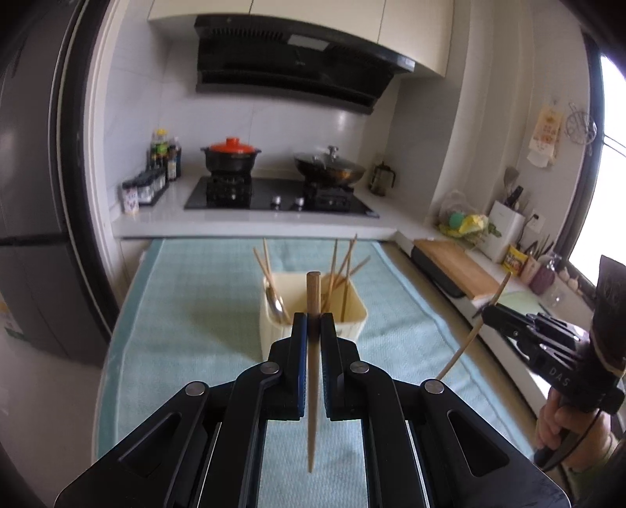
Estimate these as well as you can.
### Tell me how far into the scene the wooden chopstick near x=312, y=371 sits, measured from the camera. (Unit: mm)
Around 114 millimetres.

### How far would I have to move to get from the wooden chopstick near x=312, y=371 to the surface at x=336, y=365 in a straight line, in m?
Roughly 0.04 metres in a straight line.

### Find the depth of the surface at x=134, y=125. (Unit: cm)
Its depth is about 63 centimetres.

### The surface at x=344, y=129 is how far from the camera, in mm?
Close to 1192 millimetres.

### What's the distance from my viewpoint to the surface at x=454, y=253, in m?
Approximately 0.78 metres.

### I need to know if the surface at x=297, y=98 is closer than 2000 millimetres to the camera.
Yes.

